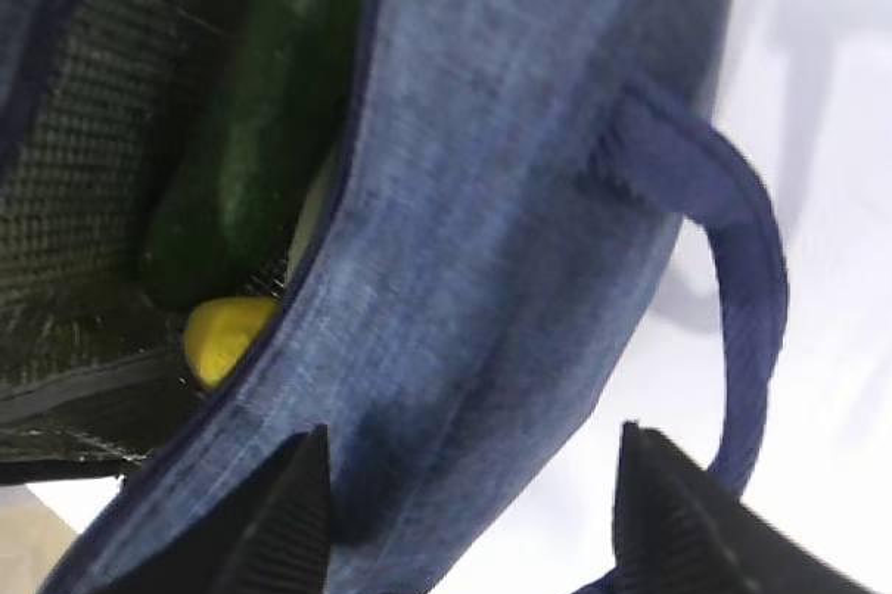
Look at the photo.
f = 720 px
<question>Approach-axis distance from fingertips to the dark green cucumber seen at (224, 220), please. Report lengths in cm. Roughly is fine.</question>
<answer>10</answer>
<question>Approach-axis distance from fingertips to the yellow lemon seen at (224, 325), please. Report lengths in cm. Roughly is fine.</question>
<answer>10</answer>
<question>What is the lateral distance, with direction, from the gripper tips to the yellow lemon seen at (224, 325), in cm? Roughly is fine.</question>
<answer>left 7</answer>
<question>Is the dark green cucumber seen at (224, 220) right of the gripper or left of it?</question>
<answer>left</answer>
